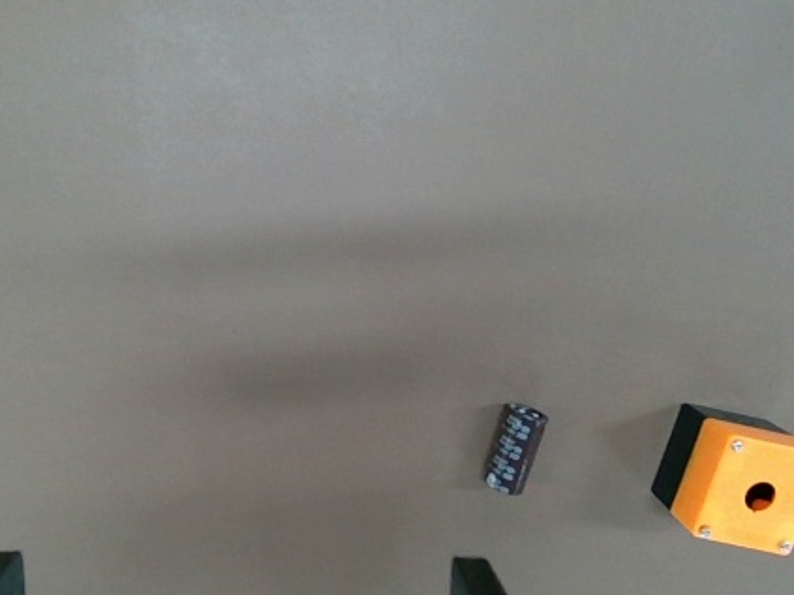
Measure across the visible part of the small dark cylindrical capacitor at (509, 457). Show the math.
Physical span ≈ 6.5 cm
Edge pixels: (499, 490), (527, 406)
Apparent span = √((527 − 499)² + (490 − 406)²) = 89 px
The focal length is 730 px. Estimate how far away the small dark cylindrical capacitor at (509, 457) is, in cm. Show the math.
Depth = focal length × physical span / apparent span = 730 × 6.5 / 89 = 53.3 cm
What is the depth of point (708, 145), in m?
0.50
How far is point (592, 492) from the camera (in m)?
0.56
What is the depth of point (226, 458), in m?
0.55
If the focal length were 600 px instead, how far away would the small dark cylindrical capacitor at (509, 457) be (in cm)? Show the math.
Depth = focal length × physical span / apparent span = 600 × 6.5 / 89 = 43.8 cm
